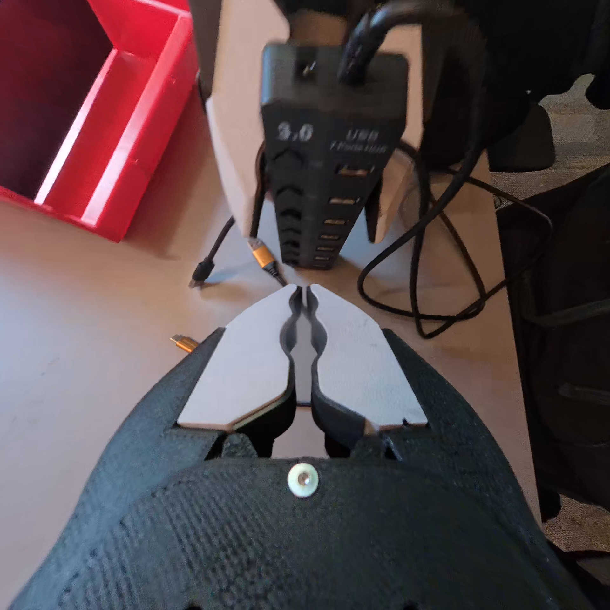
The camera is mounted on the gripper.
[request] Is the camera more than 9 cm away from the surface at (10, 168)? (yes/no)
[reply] Yes
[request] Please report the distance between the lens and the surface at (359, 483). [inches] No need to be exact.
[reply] 2 in
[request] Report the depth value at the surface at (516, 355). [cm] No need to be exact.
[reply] 25 cm
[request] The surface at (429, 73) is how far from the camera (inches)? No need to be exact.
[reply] 4 in
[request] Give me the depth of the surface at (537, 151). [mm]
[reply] 331 mm
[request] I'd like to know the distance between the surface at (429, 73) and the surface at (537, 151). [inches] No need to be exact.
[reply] 13 in
